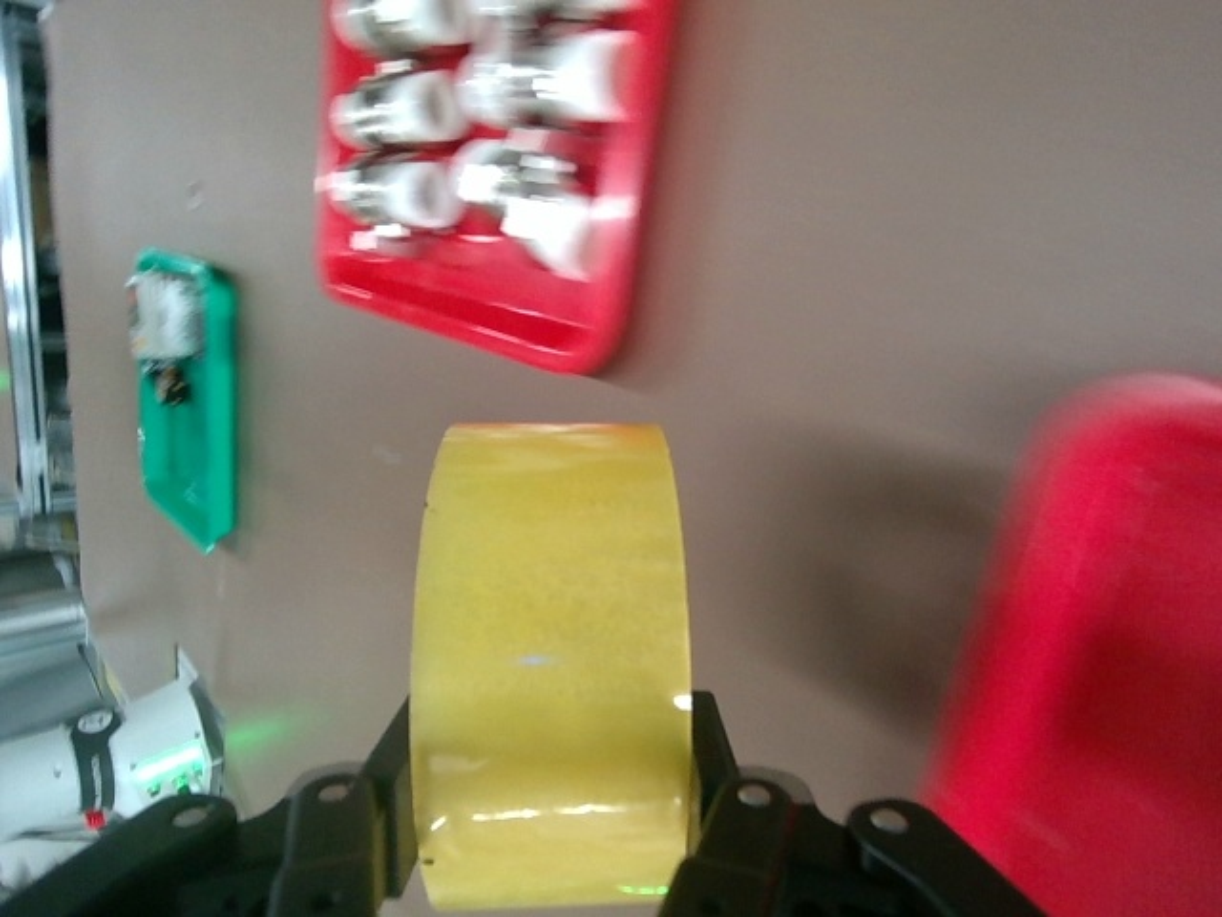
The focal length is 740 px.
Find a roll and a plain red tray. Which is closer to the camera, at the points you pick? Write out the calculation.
Roll: pixel (548, 631), depth ≈ 13.1 cm
Plain red tray: pixel (1079, 759), depth ≈ 27.5 cm
Depths: 13.1 < 27.5
Closer: roll
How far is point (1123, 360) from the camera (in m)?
0.254
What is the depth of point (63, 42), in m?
1.164
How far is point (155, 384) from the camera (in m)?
0.928
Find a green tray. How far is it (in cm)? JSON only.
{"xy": [188, 440], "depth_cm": 94.4}
